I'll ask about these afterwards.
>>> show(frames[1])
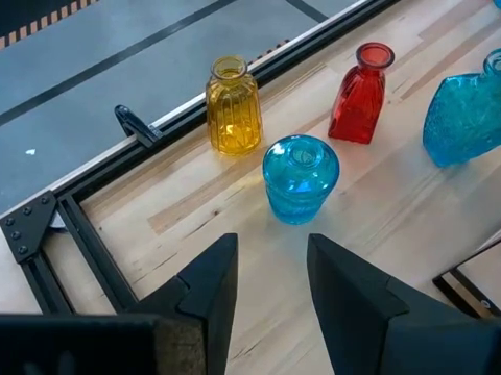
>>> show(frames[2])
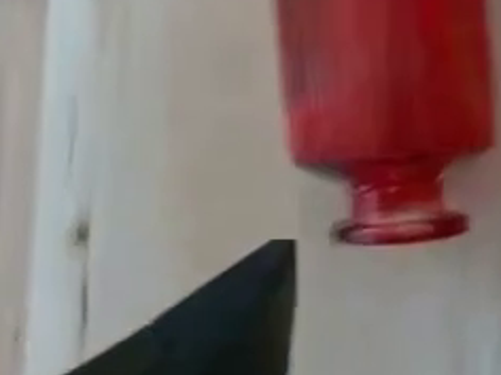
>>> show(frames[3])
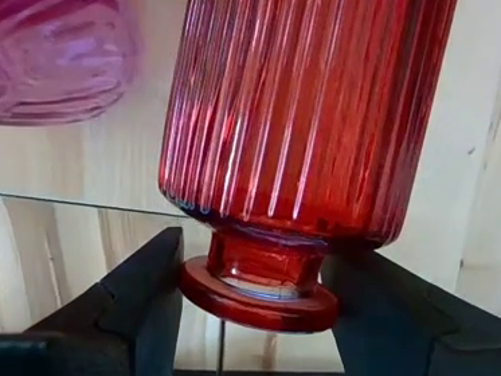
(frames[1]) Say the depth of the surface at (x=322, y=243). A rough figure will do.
Depth: 0.10 meters.
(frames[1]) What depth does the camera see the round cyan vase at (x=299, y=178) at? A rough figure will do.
I'd say 0.29 meters.
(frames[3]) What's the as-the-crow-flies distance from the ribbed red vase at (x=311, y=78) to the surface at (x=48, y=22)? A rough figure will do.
Looks like 0.13 meters.
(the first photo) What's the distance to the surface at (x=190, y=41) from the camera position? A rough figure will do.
It's about 1.81 meters away.
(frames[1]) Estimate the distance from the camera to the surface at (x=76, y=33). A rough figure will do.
Approximately 1.89 meters.
